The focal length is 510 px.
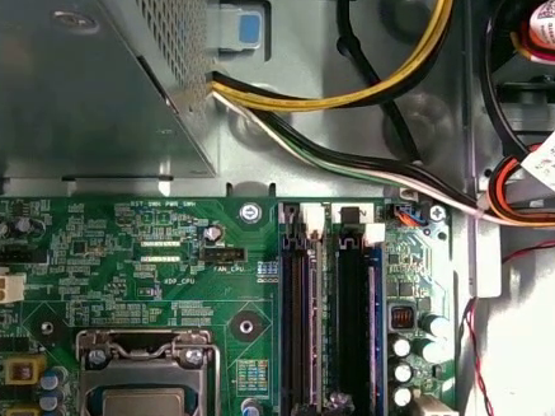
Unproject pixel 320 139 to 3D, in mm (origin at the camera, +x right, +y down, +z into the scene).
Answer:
(18, -28, 208)

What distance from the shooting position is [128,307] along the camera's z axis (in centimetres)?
19.0

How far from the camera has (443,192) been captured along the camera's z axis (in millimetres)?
188

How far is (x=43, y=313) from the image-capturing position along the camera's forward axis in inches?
7.46

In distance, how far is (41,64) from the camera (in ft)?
0.275

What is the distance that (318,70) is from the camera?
21.2cm

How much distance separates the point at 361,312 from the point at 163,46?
0.382 ft

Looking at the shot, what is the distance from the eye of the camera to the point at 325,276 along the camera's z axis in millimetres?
190

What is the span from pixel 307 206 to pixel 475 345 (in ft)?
0.286

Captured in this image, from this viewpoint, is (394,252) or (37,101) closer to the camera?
(37,101)

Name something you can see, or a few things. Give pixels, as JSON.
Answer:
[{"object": "yellow cable", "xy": [414, 60]}]

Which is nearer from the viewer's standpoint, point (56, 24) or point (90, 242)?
point (56, 24)

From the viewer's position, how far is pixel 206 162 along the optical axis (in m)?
0.172

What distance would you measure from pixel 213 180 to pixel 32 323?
88 millimetres

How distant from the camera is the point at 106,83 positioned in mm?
93

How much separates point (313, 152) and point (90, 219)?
0.089m

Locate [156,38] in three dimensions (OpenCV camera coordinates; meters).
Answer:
(-0.022, -0.031, 0.094)
